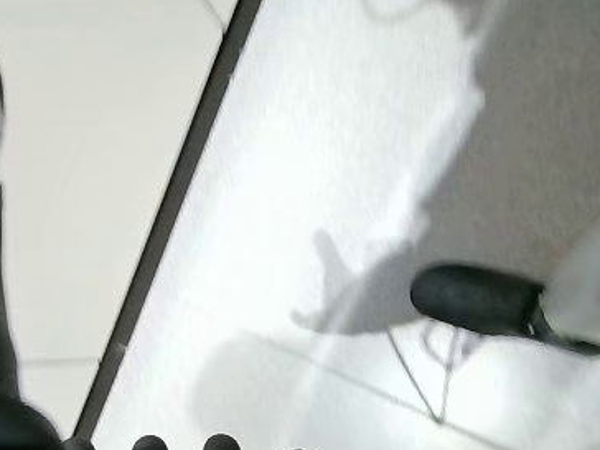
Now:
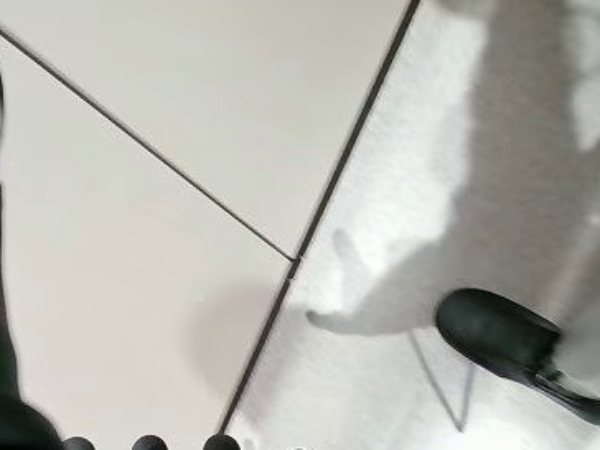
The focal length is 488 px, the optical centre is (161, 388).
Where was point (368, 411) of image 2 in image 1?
[298, 186]
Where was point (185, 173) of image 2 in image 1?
out of view
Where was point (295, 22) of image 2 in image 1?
out of view
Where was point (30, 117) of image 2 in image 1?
out of view
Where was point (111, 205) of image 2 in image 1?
out of view
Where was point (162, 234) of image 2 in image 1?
out of view
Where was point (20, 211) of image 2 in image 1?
out of view
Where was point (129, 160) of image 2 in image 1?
out of view
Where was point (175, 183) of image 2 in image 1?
out of view
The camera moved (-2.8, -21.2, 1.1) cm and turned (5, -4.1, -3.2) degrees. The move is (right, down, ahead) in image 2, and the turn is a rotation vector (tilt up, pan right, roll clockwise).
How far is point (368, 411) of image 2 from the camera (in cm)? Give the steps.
Match in image 1: (298, 186)
Lens distortion: small
Without the rotation = (298, 186) rotated by (-5, 4.1, 3.2) degrees = (341, 239)
Shift in y = 239 - 411 = -172 px
Pixels from centre = 239 - 388 = -149 px
Depth = (focal length * move down - pixels from centre * move ahead) / shift = (488 * (-21.2) - (-149) * 1.1) / (-172) = (-10345.6 - (-163.9)) / (-172) = -10181.7 / (-172) = 59.2 cm
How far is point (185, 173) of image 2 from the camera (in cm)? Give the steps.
Match in image 1: out of view, so can't triangulate
Depth ~ 32.7 cm
